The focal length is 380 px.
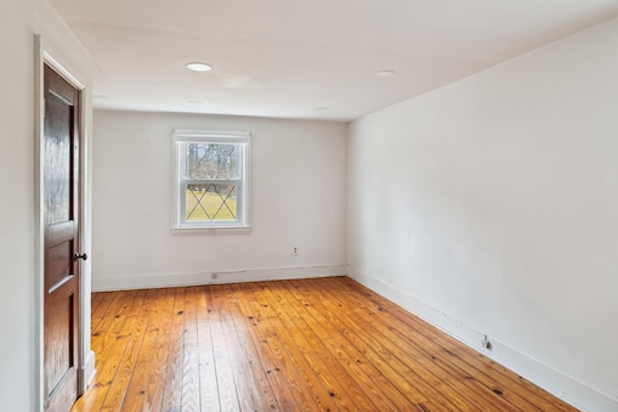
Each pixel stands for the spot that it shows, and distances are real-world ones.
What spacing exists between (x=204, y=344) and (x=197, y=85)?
7.78ft

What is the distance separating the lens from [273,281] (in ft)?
18.2

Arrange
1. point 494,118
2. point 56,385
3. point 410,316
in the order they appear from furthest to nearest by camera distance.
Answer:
point 410,316 > point 494,118 > point 56,385

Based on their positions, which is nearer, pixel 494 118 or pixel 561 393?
pixel 561 393

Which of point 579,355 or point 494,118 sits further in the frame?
point 494,118

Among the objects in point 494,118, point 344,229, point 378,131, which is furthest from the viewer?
point 344,229

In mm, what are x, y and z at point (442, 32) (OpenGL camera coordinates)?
(819, 1063, -2350)

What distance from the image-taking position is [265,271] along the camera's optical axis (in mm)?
5595

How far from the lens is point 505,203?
2.92 m

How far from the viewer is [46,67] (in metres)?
1.98

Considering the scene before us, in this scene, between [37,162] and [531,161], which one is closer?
[37,162]

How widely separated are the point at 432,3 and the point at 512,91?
1270mm

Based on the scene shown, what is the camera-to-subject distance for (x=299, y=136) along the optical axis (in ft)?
18.6

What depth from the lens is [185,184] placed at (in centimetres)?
529

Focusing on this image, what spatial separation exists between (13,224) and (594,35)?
10.6 ft

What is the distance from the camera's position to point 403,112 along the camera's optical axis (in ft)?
14.2

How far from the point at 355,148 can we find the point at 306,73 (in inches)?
98.2

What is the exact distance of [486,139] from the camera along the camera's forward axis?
3130mm

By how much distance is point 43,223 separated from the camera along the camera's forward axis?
186cm

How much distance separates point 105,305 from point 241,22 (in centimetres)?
364

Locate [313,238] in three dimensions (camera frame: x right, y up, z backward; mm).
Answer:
(75, -505, -5782)

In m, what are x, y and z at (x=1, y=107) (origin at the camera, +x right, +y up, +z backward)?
(-1.20, 0.38, -1.49)

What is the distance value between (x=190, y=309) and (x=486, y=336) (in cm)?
303
